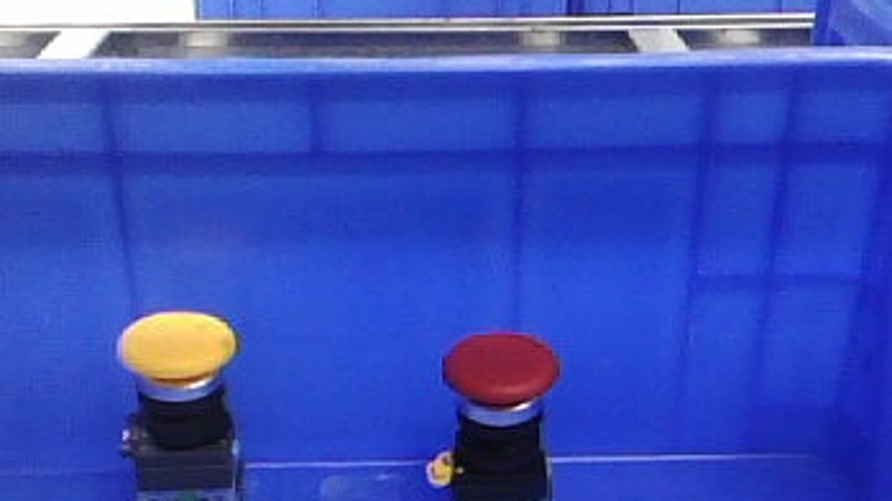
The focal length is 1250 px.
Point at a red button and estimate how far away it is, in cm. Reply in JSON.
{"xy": [497, 369], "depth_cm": 39.0}
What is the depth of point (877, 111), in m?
0.407
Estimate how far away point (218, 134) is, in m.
0.406
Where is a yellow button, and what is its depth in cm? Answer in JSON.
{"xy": [169, 346], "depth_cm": 40.0}
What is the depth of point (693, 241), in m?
0.427
